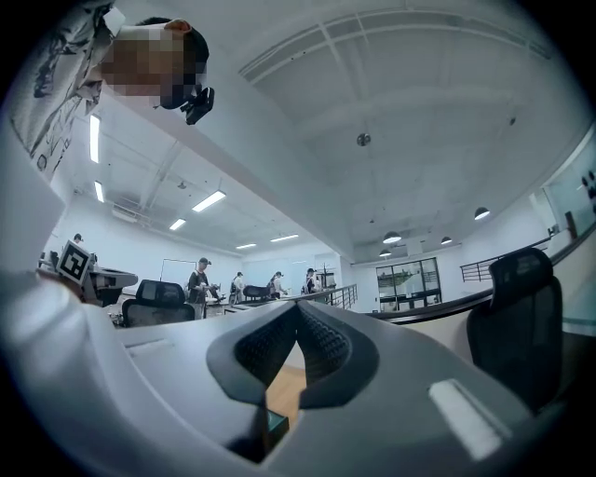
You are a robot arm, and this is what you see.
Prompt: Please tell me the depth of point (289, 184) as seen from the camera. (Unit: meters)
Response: Roughly 1.831 m.

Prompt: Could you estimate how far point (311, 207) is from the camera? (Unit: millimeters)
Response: Roughly 2407 mm.

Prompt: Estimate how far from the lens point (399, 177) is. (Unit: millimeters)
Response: Roughly 3124 mm.

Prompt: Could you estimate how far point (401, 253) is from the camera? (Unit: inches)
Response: Roughly 220.5 in.

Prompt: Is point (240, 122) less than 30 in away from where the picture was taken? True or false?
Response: False.

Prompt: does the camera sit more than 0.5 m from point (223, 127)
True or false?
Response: True.

